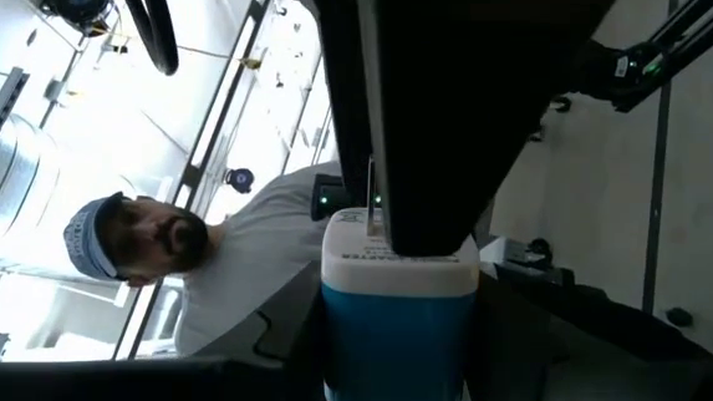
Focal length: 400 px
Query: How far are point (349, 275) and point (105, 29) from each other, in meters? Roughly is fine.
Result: 2.8
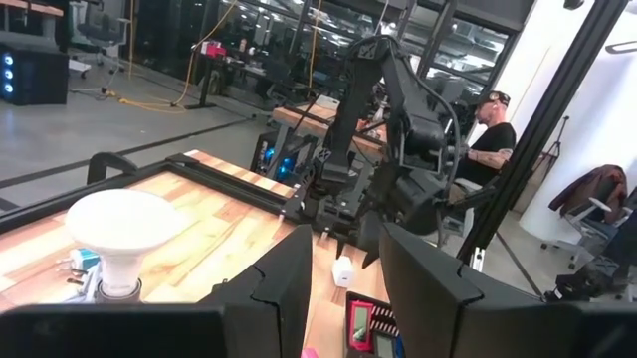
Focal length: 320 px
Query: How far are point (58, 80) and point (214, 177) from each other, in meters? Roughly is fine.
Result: 3.8
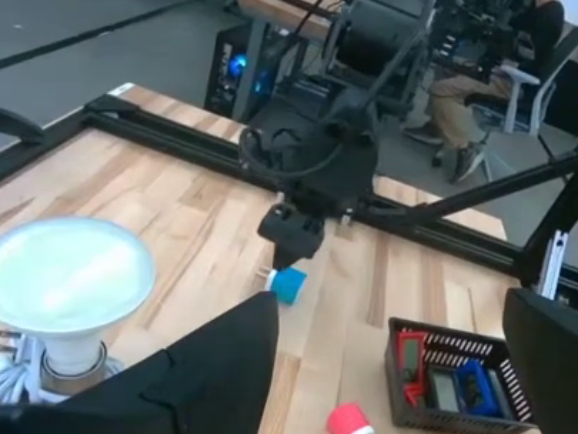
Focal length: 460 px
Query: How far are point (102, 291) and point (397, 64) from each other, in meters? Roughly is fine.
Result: 0.3
